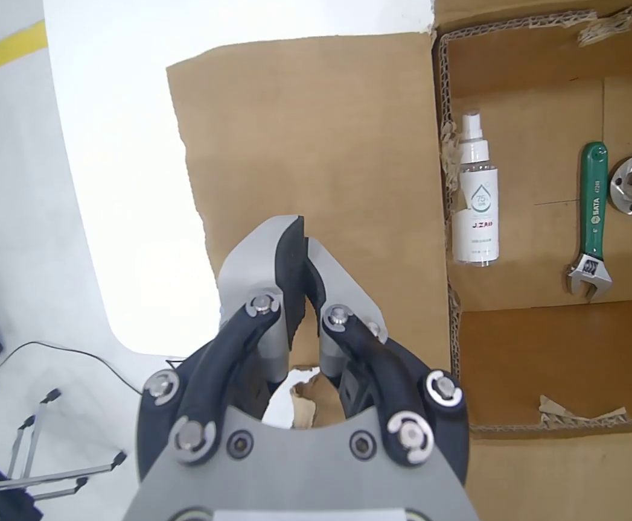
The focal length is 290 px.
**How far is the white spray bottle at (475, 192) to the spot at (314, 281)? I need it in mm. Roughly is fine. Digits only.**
210

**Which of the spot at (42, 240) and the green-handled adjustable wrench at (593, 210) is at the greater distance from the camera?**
spot at (42, 240)

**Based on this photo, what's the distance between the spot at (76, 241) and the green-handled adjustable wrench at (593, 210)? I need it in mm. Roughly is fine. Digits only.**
1538

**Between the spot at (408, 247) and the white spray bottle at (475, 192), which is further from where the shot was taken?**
white spray bottle at (475, 192)

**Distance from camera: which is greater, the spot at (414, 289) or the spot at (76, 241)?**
spot at (76, 241)

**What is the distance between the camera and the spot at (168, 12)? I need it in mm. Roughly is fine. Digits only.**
284

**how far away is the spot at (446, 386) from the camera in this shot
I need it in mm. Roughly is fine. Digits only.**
75

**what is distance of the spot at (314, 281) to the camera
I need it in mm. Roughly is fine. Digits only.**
110

